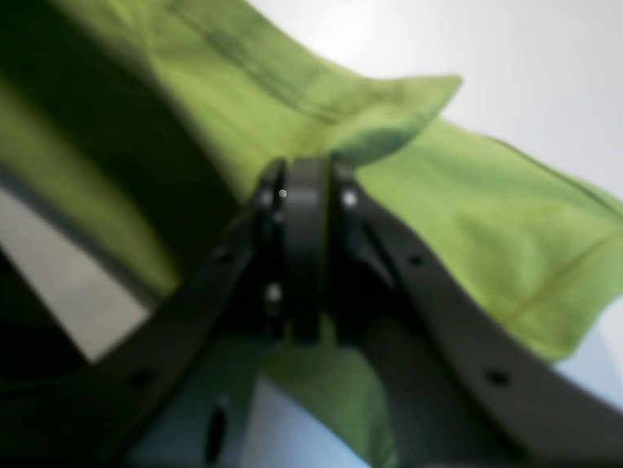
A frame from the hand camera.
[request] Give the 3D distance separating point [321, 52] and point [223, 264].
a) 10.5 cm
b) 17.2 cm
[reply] b
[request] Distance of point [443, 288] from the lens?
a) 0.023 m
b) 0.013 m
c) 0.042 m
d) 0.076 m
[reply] d
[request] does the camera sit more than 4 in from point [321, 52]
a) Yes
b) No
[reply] a
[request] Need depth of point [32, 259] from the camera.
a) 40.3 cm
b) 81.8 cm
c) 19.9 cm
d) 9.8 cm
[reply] c
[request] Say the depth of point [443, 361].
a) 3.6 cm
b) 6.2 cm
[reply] b
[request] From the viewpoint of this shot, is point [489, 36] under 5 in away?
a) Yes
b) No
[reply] b
